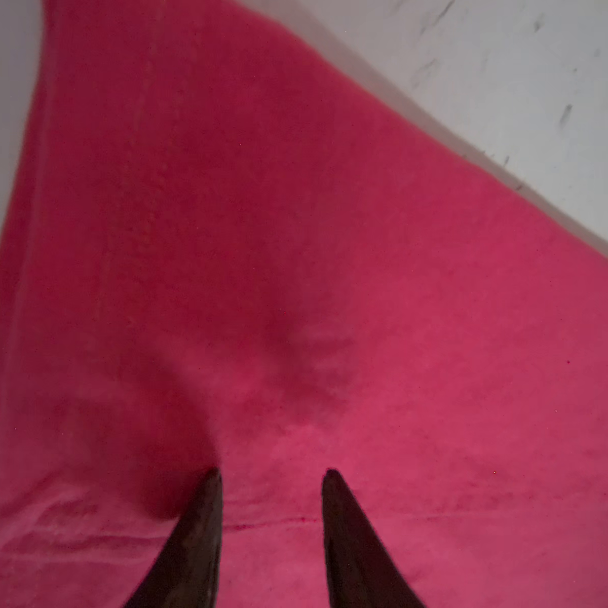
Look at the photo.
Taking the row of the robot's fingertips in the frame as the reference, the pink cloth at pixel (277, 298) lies above it.
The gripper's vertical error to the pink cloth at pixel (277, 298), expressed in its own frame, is 2 inches up.
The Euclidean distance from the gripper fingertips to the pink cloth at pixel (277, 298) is 2 inches.
